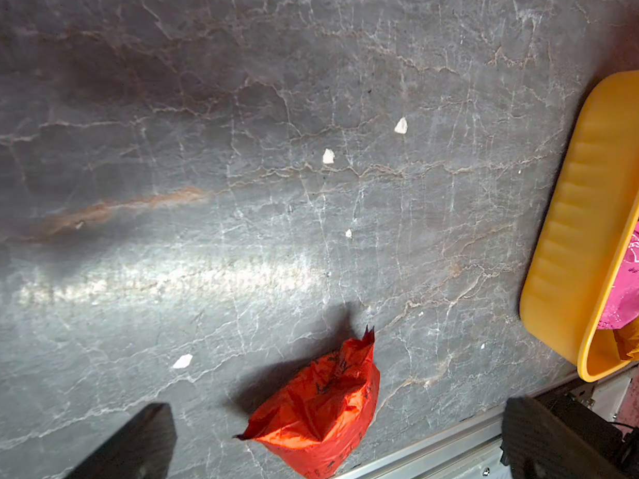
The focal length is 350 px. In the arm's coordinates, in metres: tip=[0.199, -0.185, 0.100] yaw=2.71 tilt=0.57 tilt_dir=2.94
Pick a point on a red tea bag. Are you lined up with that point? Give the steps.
Red tea bag: pixel (310, 423)
Going straight down, the gripper lands at: (240, 274)
Error right in the picture: about 0.020 m
Error up in the picture: about -0.072 m
Picture right, in the arm's axes = (cos(yaw), sin(yaw)) = (cos(2.71), sin(2.71)) = (-0.908, 0.418)
Picture up, in the arm's axes = (-sin(yaw), cos(yaw)) = (-0.418, -0.908)
Move = error right * picture right + error up * picture up = 0.020 * (-0.908, 0.418) + (-0.072) * (-0.418, -0.908) = (0.012, 0.074) m
New position = tip + move = (0.199, -0.185) + (0.012, 0.074) = (0.211, -0.111) m
Distance to move = sqrt(0.012^2 + 0.074^2) = 0.075 m
Lined up (within 0.02 m)? 0.075 >= 0.02, so no
